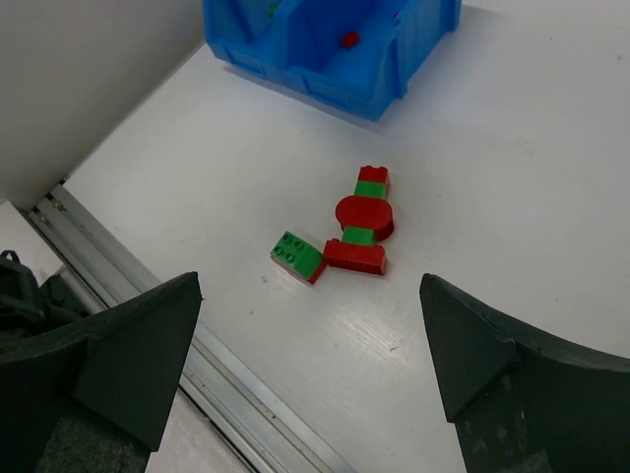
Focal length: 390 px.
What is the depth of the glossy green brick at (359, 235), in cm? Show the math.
Physical size ≈ 3.5 cm
Opposite edges: (342, 233), (374, 238)
Size in the image = √((374 − 342)² + (238 − 233)²) = 32 px
Distance from the camera = focal length × physical size / size in the image = 390 × 3.5 / 32 = 42.7 cm
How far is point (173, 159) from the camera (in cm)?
56.7
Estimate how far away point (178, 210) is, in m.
0.524
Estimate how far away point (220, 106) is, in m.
0.590
